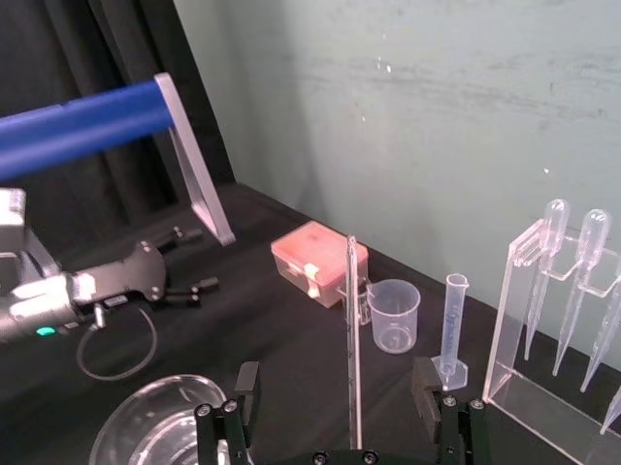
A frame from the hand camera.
Quick one: depth of the point at x=209, y=54, in millimetres?
1281

the depth at the point at x=234, y=41, in millimetres?
1126

Is distance camera to the point at x=321, y=112 smaller than 400 mm?
no

Distance from the point at x=440, y=35 to the point at x=234, y=41, in millimetres?
712

The point at x=210, y=190 and the point at x=209, y=54: distance, in millimetres?
857

